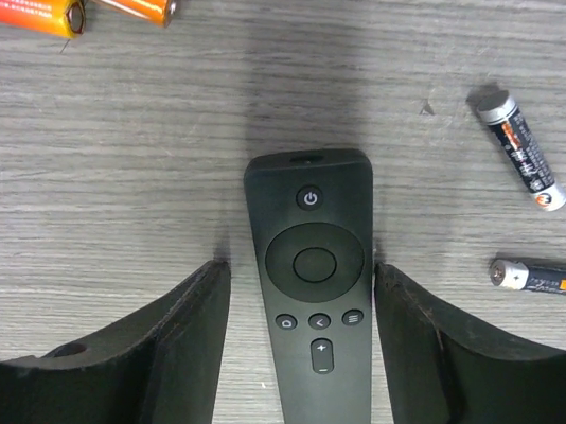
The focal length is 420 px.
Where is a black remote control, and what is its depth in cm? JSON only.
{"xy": [308, 197], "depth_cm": 12.2}
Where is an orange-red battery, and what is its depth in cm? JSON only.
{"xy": [0, 0], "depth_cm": 9.7}
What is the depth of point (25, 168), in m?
0.13
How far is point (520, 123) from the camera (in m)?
0.12
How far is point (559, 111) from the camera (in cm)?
12.3
